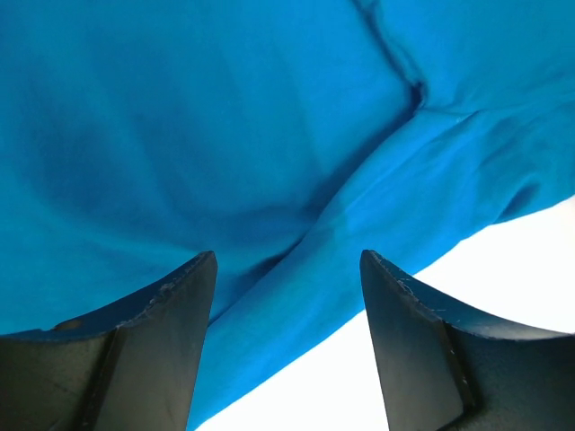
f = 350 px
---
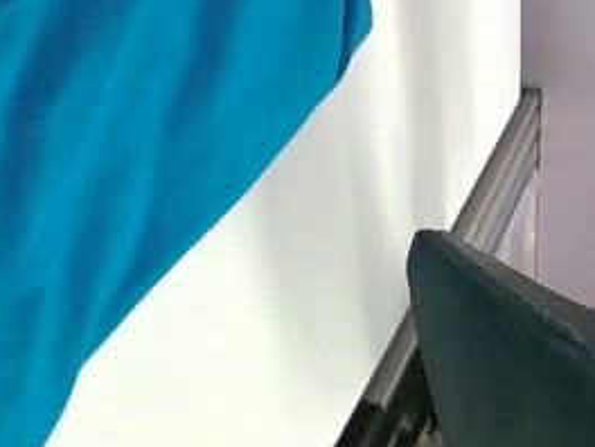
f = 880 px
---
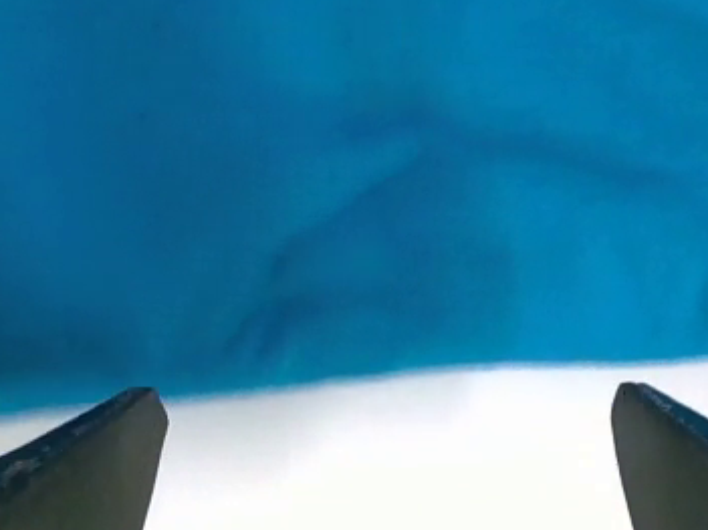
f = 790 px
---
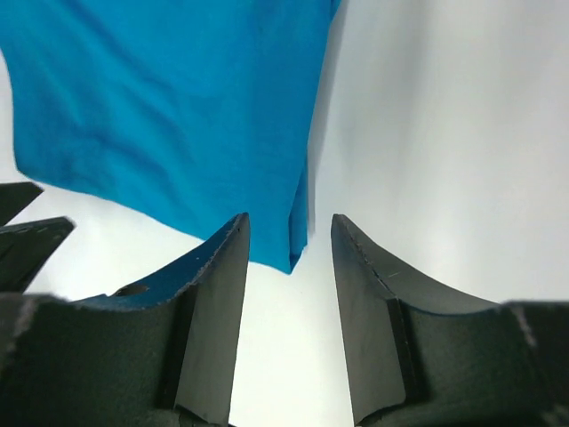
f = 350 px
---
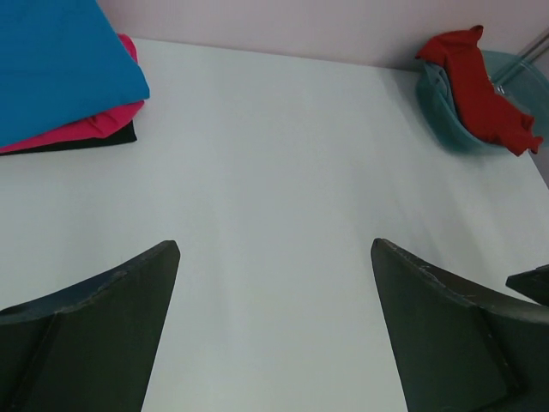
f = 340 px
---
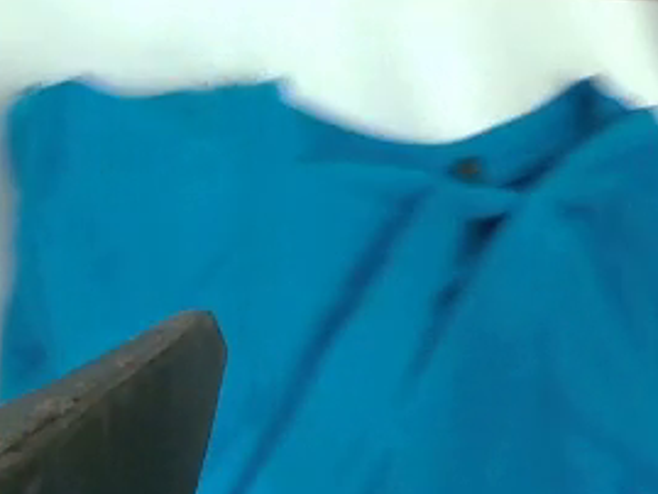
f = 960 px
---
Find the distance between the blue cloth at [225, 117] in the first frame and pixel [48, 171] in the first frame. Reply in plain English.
About 7.7 cm, straight-line.
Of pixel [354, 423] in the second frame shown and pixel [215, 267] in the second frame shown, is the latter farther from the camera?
nope
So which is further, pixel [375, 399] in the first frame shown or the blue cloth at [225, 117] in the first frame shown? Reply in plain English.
Pixel [375, 399] in the first frame shown is the more distant one.
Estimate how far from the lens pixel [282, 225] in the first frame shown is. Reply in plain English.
17.2 cm.
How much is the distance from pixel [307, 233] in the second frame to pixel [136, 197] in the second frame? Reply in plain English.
About 16.3 cm.
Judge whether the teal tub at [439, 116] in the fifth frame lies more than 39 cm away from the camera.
yep
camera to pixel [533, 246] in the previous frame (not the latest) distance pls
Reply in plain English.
Around 63.0 cm.
